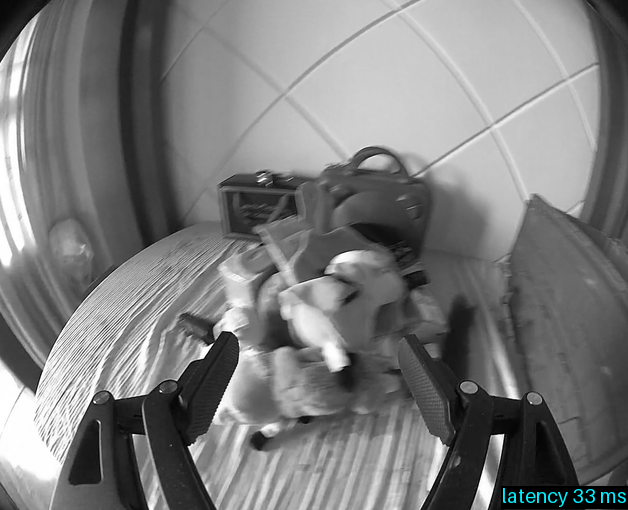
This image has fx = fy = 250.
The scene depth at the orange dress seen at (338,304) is 305 mm.
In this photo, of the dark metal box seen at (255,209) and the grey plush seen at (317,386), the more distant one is the dark metal box.
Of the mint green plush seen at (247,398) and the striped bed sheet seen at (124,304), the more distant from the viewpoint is the striped bed sheet.
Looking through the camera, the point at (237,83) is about 606 mm away.
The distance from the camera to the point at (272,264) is 437 mm.
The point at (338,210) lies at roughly 585 mm from the camera.
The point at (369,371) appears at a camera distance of 284 mm.
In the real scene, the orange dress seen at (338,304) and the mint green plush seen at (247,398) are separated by 164 mm, point to point.
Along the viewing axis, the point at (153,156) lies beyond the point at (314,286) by 330 mm.
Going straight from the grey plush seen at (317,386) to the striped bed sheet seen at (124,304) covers 527 mm.
